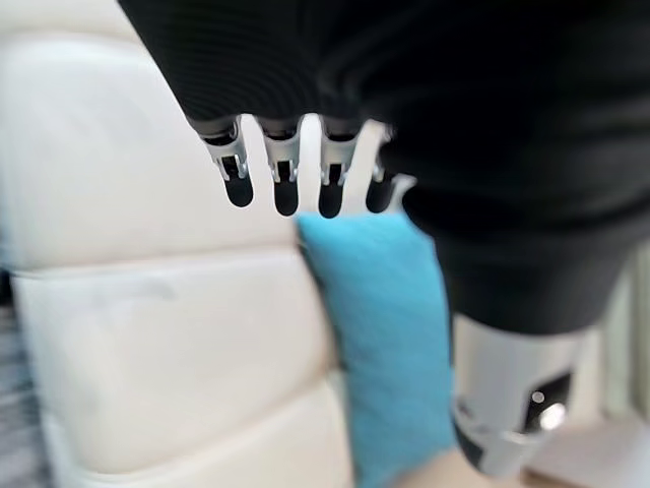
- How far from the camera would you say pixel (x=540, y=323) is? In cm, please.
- 6 cm
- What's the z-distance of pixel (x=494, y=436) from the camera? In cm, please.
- 9 cm
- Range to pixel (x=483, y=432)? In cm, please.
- 9 cm
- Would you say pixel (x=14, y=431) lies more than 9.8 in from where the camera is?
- yes
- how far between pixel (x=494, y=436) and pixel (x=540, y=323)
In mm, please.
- 43 mm
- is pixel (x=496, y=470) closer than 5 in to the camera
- yes
